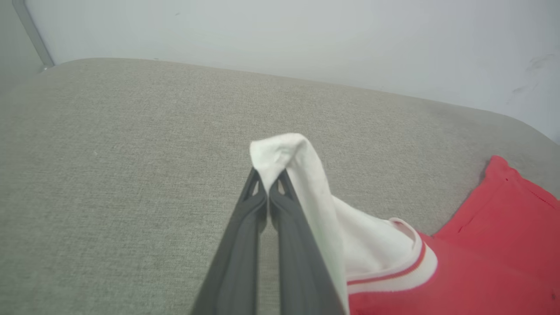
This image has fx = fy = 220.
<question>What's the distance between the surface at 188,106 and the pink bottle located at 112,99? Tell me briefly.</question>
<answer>I can't answer that: there isn't a pink bottle in the photo.</answer>
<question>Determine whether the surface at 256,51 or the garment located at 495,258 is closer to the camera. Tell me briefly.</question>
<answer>The garment located at 495,258, by the look of it.</answer>
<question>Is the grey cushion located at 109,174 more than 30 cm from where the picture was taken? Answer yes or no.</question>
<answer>no</answer>
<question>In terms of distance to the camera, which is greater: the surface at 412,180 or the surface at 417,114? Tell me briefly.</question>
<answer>That would be the surface at 417,114.</answer>
